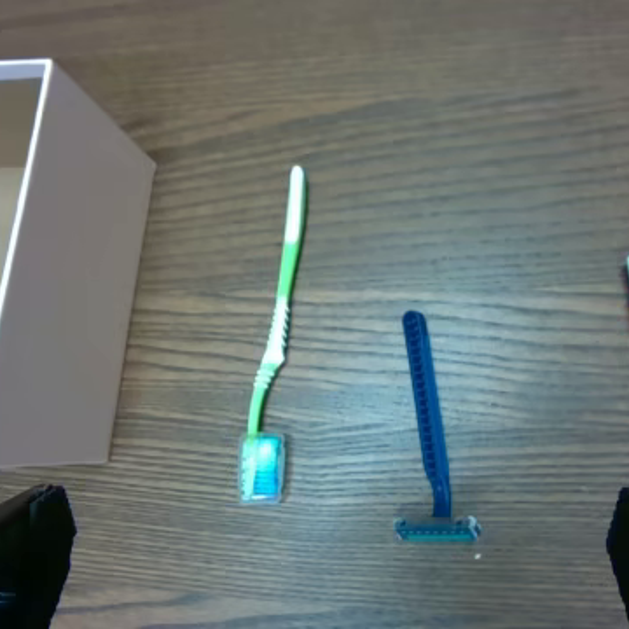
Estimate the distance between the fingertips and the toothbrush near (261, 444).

0.204 meters

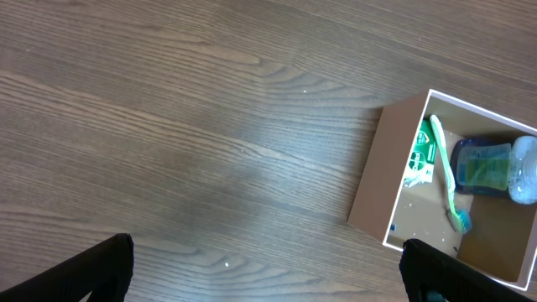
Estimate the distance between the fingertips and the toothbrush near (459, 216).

0.421 meters

